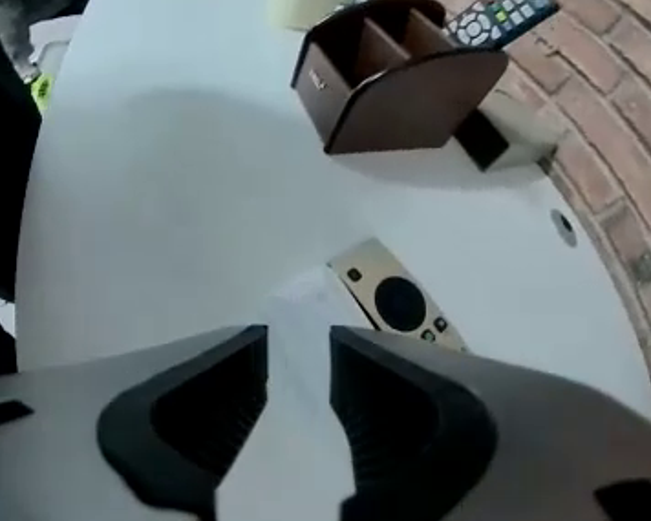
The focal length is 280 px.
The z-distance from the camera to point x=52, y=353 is 11.1 cm.
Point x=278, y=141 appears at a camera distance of 21.4 cm.
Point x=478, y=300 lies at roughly 22.1 cm from the camera.
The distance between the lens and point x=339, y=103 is 19.3 cm.
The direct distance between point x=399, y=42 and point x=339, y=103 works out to 11.2 cm.
